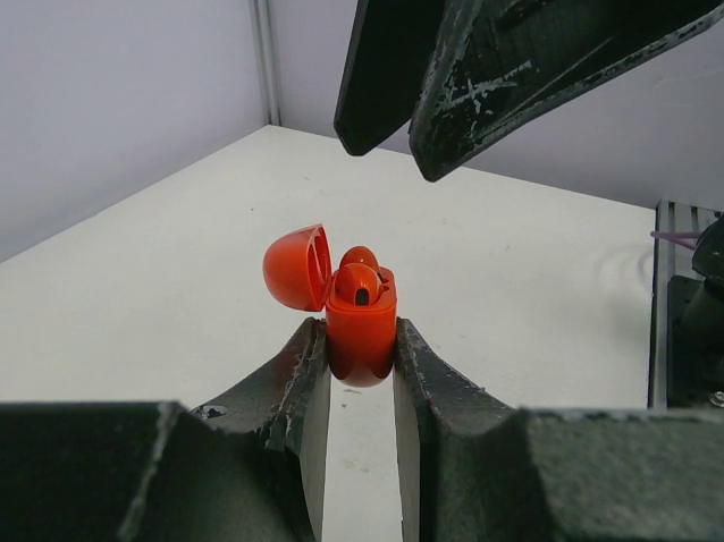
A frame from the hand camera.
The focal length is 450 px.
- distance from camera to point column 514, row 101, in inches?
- approx. 4.2 inches
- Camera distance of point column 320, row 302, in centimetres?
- approx. 12.5 centimetres
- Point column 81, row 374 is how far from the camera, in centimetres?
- approx. 40.4 centimetres
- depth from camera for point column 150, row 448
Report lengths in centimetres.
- approx. 3.4 centimetres
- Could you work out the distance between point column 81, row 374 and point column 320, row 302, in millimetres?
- approx. 382 millimetres
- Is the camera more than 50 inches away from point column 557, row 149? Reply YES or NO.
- NO
